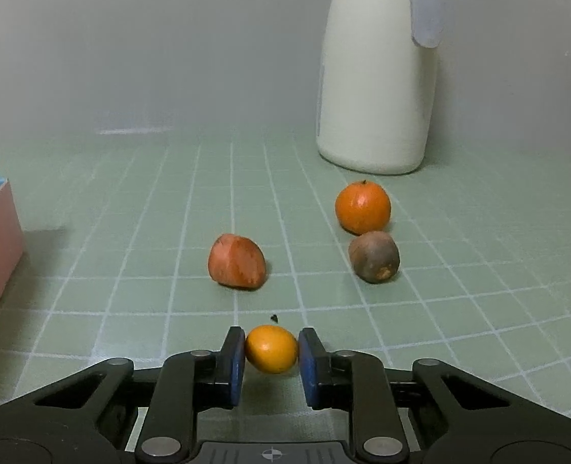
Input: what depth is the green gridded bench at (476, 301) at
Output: About 21.7 cm
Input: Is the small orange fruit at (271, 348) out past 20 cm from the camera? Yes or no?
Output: No
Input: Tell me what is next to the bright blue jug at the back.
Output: The jug-like container at the back is cream, not bright blue, and the nearest thing to it is an orange fruit.
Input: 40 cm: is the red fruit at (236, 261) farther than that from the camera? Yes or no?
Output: No
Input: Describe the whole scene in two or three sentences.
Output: A black gripper reaches over a pale green surface marked with a grid of light lines, with a small round orange object between its fingers. Farther back are a reddish-brown rounded object, an orange fruit and a brownish round object, with a tall cream jug-like container behind them. Part of a pink object shows at the left edge, and the background is a plain grey wall.
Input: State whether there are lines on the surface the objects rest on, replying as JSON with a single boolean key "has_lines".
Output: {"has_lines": true}
